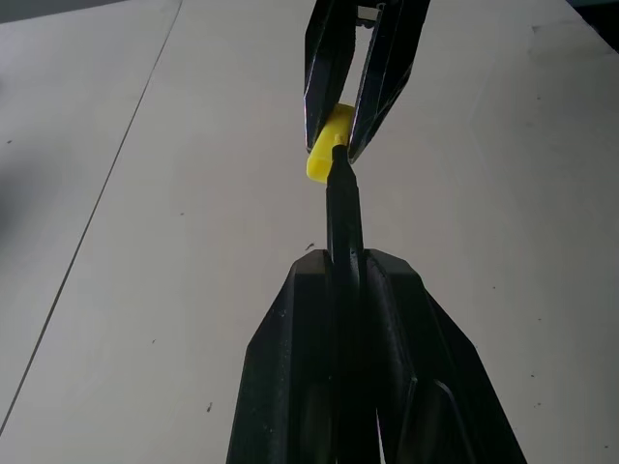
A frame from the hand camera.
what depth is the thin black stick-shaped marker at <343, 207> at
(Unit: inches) Its depth is about 4.0in.
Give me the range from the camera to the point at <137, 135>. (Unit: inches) It's 12.5in away.
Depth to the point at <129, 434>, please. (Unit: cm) The point at <129, 434> sits about 17.8cm away.
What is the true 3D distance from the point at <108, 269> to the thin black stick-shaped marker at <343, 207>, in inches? I get 7.7in.
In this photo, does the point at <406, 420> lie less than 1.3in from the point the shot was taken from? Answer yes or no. No
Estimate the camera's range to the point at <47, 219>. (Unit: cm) I'd say 27.4cm.
